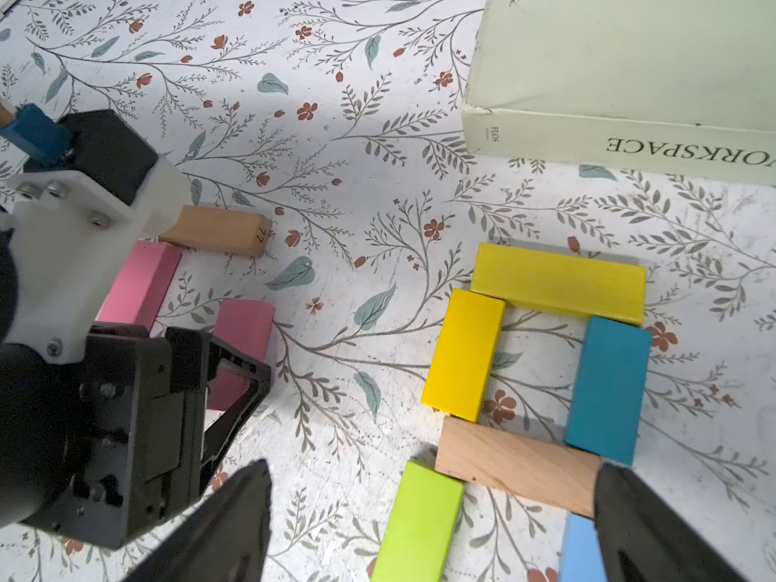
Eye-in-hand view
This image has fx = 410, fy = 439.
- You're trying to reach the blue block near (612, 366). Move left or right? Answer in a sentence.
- Measured against the claw, the blue block near (612, 366) lies right.
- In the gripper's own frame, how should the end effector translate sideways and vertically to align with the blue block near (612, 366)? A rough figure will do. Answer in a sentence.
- The in-plane displacement from the gripper axis to the blue block near (612, 366) amounts to 9 cm right and 5 cm down.
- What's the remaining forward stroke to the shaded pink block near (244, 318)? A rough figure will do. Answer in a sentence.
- Measured along the approach axis, the fingertips are short of the shaded pink block near (244, 318) by 14 cm.
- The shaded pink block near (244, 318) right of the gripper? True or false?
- false
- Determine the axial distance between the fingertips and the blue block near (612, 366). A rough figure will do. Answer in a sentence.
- The along-axis distance from the fingertips to the blue block near (612, 366) works out to 10 cm.
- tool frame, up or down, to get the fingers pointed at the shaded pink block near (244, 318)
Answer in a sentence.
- To aim directly at the shaded pink block near (244, 318), the end effector must shift, in its own frame, down.
